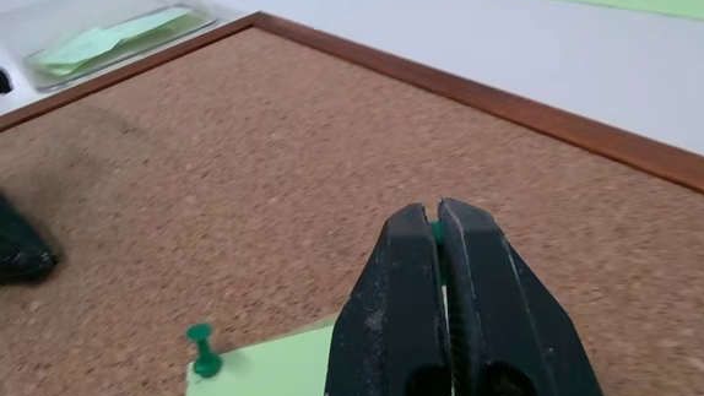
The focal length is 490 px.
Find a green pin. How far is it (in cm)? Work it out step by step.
Location: (209, 363)
Edges: (197, 324), (210, 375)
Apparent size = √((210 − 197)² + (375 − 324)²) = 53 px
Actual size ≈ 1.5 cm
Depth = focal length × actual size / apparent size = 490 × 1.5 / 53 = 13.9 cm
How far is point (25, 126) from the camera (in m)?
0.271
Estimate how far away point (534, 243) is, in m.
0.154
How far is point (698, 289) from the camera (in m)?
0.133
